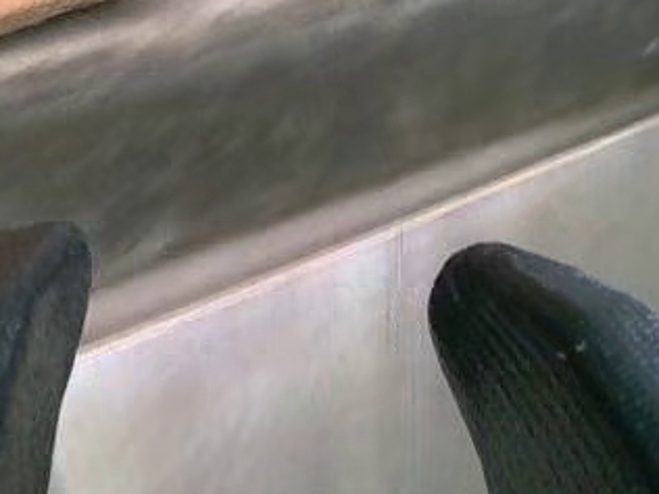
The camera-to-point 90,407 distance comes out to 12 in.
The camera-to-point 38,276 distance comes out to 3 in.
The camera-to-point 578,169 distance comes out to 15 in.
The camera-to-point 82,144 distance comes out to 10 in.
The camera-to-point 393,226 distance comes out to 14 in.
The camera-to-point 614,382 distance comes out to 3 in.
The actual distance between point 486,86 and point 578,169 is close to 3 in.
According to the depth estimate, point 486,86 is 13 in from the camera.
